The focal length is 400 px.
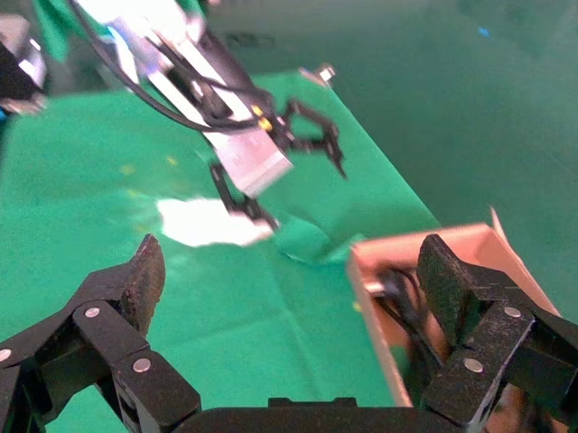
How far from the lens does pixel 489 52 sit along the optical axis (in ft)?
7.982

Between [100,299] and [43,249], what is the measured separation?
0.454 m

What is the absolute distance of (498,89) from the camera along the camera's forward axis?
2141 millimetres

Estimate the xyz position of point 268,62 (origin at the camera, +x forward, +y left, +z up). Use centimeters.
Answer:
(220.1, 11.7, 85.9)

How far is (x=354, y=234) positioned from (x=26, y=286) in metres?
0.413

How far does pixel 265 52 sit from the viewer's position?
89.39 inches

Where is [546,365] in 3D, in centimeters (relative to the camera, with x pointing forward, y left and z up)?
(9.6, -6.1, -3.5)

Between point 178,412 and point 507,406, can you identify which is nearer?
point 178,412

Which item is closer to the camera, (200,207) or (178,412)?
(178,412)

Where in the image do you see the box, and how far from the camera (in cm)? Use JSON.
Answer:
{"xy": [381, 262], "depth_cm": 48.9}

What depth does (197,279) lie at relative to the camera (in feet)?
1.536

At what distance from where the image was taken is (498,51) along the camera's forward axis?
2450 millimetres

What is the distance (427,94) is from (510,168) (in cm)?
60.3

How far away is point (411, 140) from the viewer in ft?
5.948

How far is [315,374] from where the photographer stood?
407 mm

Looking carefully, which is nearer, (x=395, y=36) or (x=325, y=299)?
(x=325, y=299)

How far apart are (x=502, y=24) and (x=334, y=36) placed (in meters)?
1.199

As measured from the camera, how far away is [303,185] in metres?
0.601
